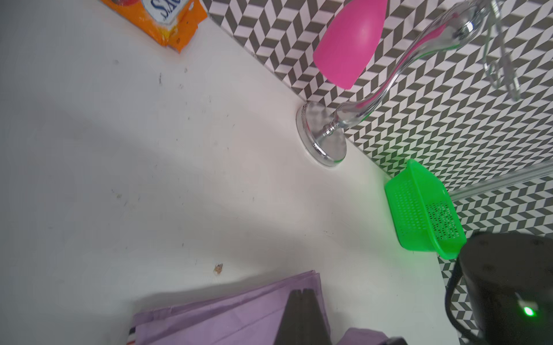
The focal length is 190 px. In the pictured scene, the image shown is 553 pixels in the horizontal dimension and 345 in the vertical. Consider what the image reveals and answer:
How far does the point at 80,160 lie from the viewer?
178 mm

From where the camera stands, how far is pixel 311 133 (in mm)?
416

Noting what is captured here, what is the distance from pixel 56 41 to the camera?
198 mm

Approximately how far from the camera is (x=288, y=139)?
1.315 ft

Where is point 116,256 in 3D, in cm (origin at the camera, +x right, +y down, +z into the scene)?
(-15.2, 6.3, 17.1)

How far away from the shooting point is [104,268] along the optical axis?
0.538ft

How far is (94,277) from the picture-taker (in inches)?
6.24

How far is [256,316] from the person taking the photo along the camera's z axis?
0.229m

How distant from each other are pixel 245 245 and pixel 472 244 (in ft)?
0.745

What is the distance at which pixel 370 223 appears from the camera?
50.3 cm

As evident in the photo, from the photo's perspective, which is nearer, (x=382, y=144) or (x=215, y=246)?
(x=215, y=246)

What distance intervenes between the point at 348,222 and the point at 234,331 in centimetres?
30.8

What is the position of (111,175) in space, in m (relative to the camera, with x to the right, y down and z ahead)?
(-0.173, -0.005, 0.189)

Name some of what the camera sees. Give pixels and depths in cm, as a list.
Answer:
- pants (227, 310): 20.9 cm

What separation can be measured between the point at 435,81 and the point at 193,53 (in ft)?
1.660

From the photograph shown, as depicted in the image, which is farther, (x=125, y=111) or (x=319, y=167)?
(x=319, y=167)

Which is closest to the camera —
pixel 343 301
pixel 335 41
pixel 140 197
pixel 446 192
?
pixel 140 197
